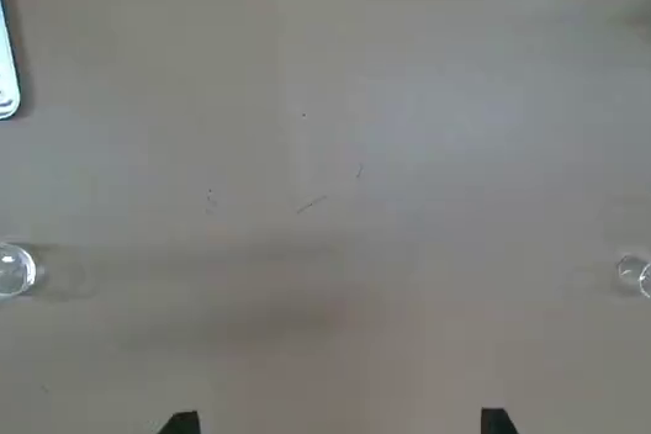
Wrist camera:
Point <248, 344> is 0.0 cm above the work surface.
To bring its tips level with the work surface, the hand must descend 47.8 cm.
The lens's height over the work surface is 62.3 cm.
